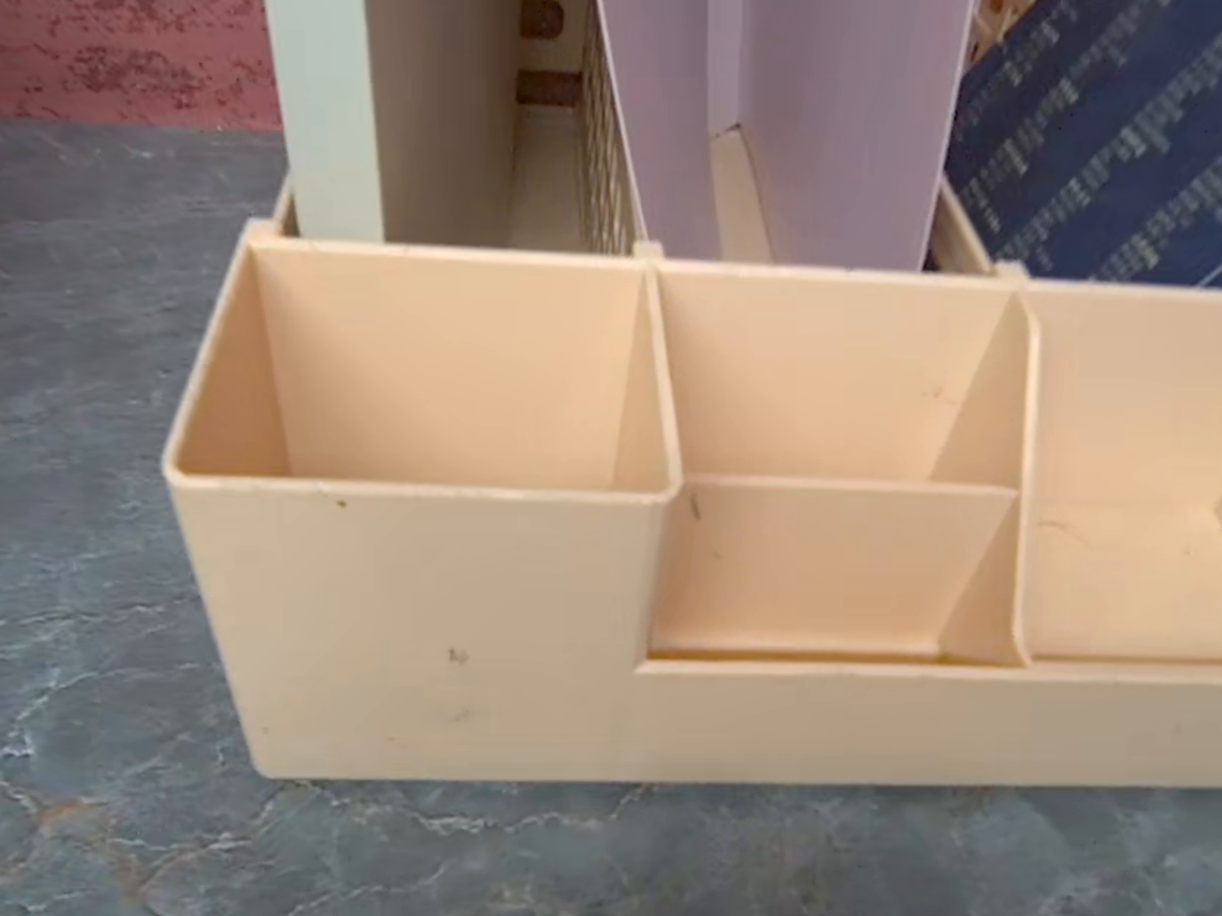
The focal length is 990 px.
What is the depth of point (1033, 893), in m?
0.220
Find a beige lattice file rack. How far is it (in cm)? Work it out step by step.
Location: (956, 719)
Opposite edges: (935, 784), (964, 273)
Apparent size = sqrt((964 - 935)**2 + (784 - 273)**2) = 512 px
Actual size ~ 10.7 cm
Depth = focal length * actual size / apparent size = 990 * 10.7 / 512 = 20.7 cm
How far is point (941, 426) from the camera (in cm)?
23.3
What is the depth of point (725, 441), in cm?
23.3
